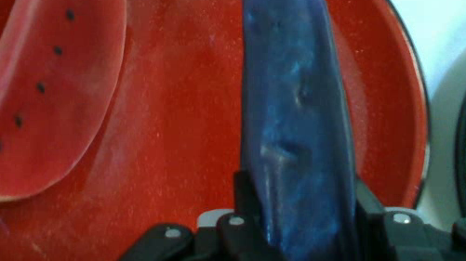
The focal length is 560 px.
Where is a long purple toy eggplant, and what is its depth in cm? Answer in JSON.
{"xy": [298, 155], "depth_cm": 15.5}
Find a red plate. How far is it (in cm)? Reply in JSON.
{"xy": [159, 163], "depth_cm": 29.8}
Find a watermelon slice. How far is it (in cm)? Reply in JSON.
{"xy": [37, 111], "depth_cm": 24.4}
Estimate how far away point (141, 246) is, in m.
0.128
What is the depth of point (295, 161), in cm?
15.4
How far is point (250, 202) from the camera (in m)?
0.152
